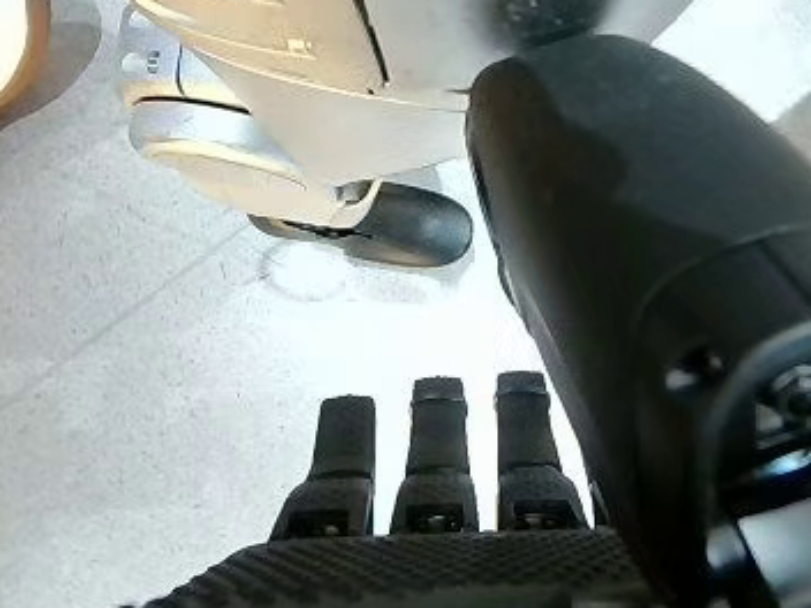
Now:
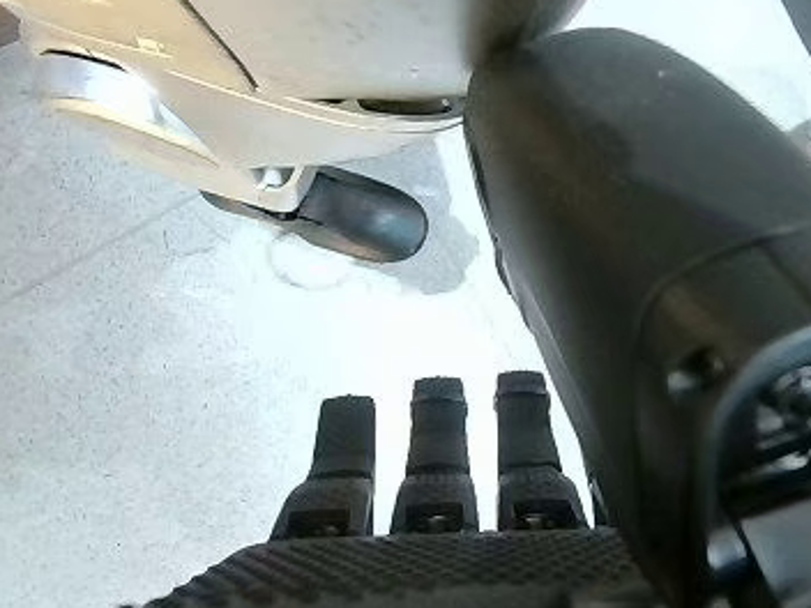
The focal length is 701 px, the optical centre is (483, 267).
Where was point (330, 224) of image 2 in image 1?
[380, 236]
